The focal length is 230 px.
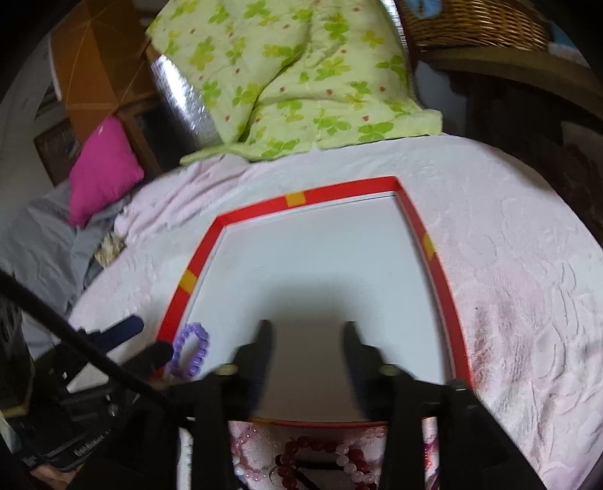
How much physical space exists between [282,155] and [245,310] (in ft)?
1.53

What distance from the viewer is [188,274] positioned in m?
0.26

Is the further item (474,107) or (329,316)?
(474,107)

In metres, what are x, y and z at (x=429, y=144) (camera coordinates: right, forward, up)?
(0.270, 0.401, 0.264)

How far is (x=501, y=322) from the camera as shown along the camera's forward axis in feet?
0.46

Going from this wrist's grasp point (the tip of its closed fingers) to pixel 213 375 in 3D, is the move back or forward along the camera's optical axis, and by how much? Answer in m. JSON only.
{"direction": "back", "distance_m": 0.055}

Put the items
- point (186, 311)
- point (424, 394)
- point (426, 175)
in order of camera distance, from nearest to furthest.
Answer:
point (424, 394)
point (186, 311)
point (426, 175)

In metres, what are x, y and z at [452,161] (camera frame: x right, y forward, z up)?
(0.269, 0.330, 0.192)

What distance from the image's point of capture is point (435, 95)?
0.61 metres

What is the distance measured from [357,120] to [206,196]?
458mm

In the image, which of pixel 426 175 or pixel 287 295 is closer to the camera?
pixel 287 295

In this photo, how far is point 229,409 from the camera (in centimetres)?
6.6

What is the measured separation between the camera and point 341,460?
104mm

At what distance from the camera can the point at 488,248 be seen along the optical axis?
19.2 cm

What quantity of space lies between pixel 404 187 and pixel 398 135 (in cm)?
25.3

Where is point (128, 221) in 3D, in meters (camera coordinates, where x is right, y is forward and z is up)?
(-0.540, 0.544, 0.135)

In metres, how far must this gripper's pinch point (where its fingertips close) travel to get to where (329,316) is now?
0.07

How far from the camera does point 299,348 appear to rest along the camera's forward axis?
0.18 metres

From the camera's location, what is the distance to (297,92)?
1.908 feet

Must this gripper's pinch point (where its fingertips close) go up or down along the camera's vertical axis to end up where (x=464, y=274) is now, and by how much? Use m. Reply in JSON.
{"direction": "up", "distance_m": 0.028}

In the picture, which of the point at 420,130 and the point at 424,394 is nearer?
the point at 424,394

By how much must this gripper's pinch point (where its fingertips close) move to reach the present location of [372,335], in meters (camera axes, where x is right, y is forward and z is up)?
(0.051, 0.040, -0.017)

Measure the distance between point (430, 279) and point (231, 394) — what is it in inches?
7.11

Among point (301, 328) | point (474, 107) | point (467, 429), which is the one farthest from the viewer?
point (474, 107)

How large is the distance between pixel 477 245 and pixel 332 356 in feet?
0.63

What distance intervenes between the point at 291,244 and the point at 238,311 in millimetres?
99

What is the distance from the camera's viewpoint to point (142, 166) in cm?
68.3
